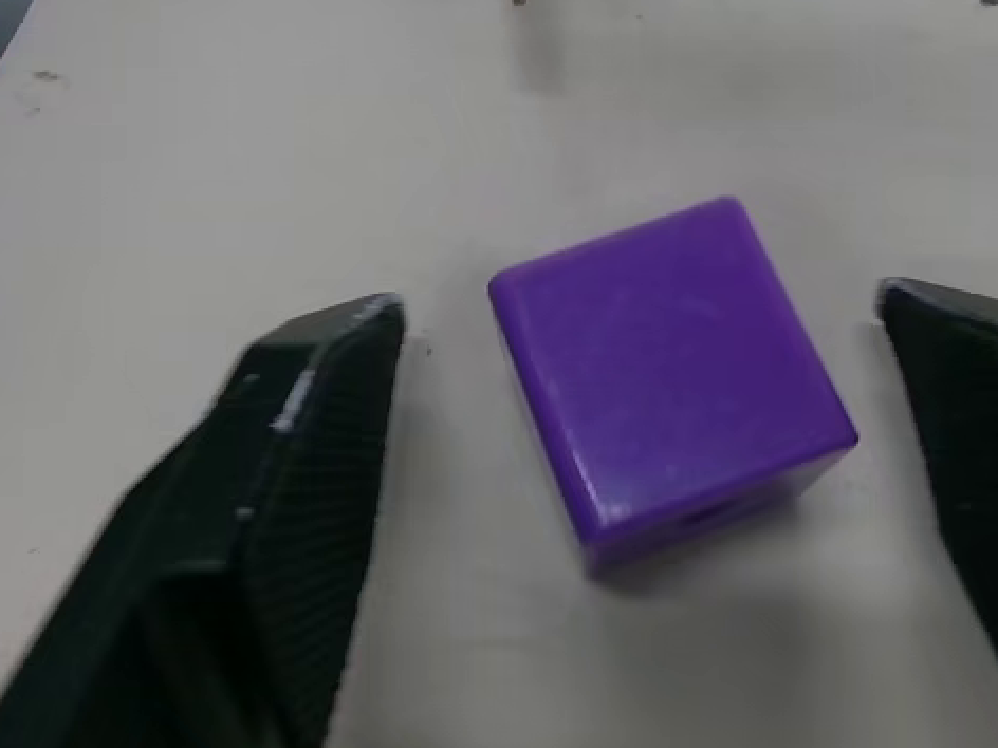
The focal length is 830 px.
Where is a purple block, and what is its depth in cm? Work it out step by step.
Location: (679, 391)
Edges: (538, 426), (800, 324)
Size in the image = sqrt((800 - 538)^2 + (426 - 324)^2) = 281 px
Actual size: about 2.8 cm
Depth = focal length * actual size / size in the image = 830 * 2.8 / 281 = 8.3 cm
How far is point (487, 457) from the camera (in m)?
0.096
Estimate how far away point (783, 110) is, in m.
0.118
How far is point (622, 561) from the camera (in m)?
0.088
